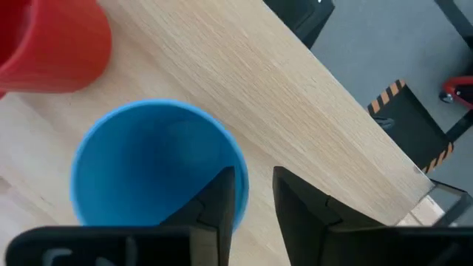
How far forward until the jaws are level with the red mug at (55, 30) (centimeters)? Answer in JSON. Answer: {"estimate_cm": 3.8}
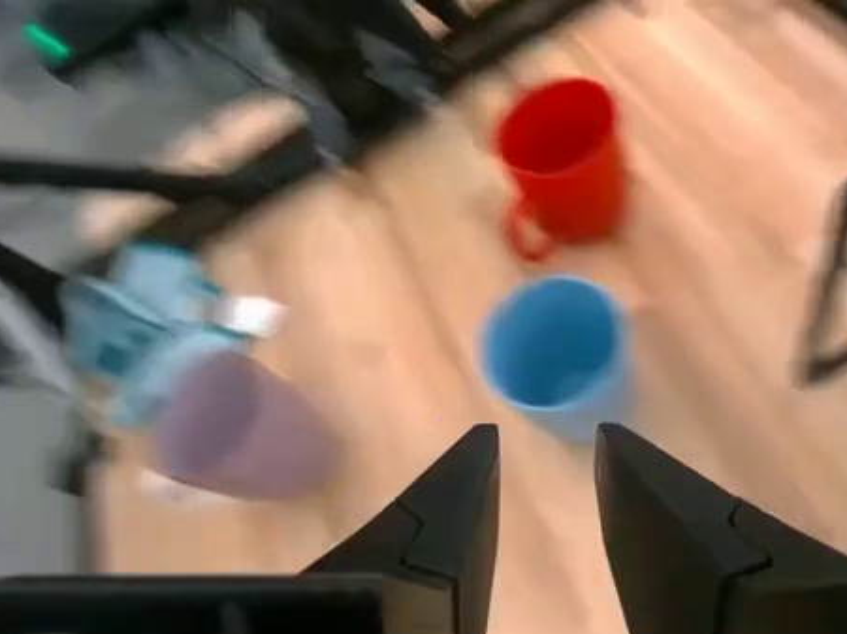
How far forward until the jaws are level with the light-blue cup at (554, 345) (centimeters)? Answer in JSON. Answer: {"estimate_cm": 26.0}
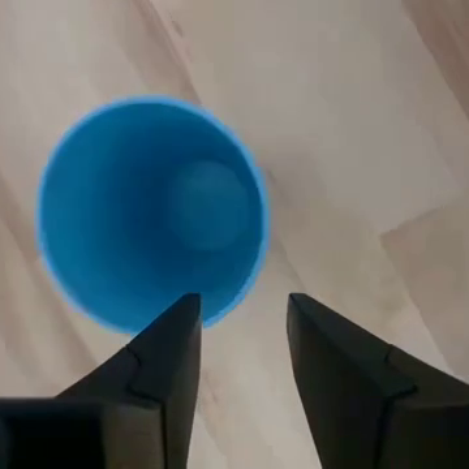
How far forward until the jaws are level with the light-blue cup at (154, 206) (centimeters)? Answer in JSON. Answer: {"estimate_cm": 12.5}
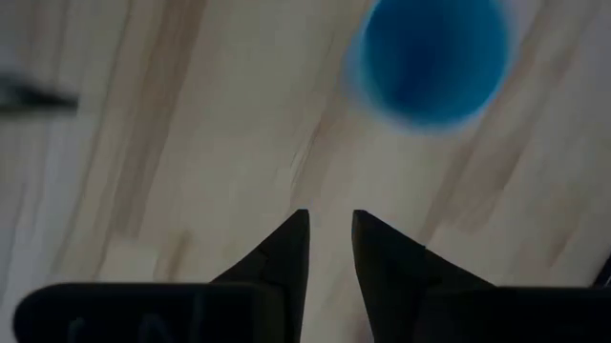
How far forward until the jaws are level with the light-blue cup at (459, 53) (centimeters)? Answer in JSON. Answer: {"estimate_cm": 10.7}
